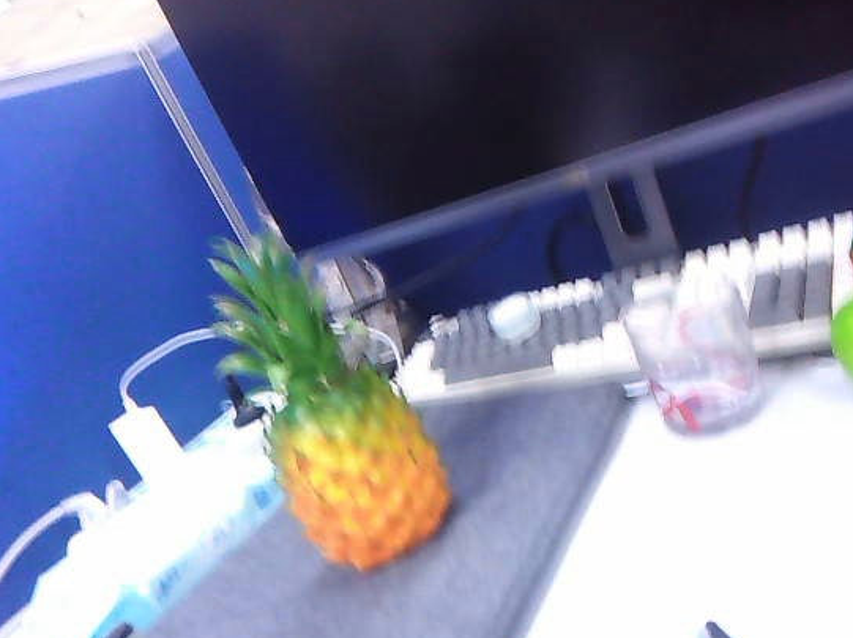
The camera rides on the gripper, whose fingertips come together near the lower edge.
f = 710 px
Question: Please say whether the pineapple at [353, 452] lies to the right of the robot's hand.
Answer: No

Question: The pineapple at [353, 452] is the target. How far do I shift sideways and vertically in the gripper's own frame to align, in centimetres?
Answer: Left: 7.9 centimetres; down: 20.0 centimetres

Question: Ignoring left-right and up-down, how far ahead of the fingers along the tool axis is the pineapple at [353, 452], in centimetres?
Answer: 28.1 centimetres

